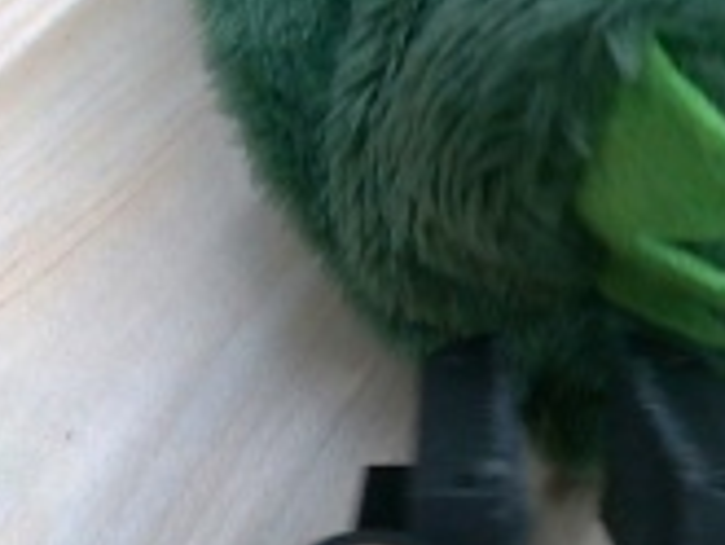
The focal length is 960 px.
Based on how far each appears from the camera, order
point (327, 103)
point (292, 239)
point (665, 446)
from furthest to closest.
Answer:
point (292, 239), point (327, 103), point (665, 446)

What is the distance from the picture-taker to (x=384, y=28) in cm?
9.9

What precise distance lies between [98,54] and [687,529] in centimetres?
13.2

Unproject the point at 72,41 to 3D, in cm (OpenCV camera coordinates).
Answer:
(-4.8, -3.8, 17.0)

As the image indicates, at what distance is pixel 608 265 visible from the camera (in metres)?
0.085

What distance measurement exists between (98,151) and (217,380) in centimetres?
4.5

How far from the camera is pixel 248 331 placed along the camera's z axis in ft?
0.459

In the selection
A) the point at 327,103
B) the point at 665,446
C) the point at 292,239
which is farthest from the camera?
the point at 292,239

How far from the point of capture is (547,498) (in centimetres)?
11.8

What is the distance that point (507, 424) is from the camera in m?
0.083

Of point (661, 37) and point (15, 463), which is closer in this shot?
point (661, 37)

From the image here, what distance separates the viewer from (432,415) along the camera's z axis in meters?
0.085

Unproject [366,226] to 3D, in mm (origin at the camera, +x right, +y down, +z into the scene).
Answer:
(1, -4, 91)

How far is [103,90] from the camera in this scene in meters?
0.164

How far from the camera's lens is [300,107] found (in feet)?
0.380

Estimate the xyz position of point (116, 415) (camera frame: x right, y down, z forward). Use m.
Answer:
(-0.033, 0.020, 0.134)

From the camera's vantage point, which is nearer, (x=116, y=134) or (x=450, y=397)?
(x=450, y=397)

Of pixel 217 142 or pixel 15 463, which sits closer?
pixel 15 463

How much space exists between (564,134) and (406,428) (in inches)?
2.17

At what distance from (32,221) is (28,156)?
1.3 cm

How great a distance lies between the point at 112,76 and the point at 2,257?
0.121ft

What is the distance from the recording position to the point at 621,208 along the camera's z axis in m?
0.092
